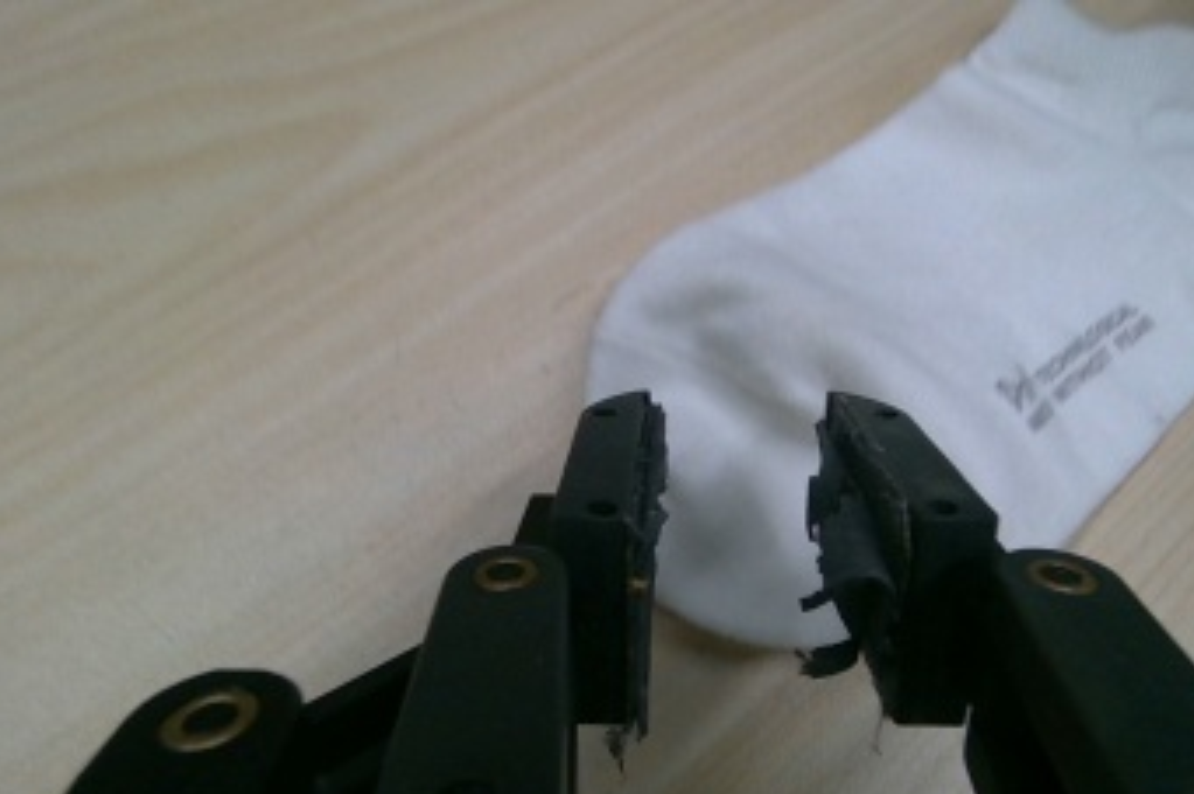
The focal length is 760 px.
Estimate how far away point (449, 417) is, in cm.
12.5
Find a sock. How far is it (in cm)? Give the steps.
Position in the image: (1020, 271)
Opposite edges: (869, 138), (1104, 490)
Size in the image = sqrt((1104 - 869)**2 + (490 - 138)**2) = 423 px
True size ~ 8.2 cm
Depth = focal length * true size / size in the image = 760 * 8.2 / 423 = 14.7 cm
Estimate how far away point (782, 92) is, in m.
0.17
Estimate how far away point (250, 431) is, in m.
0.12
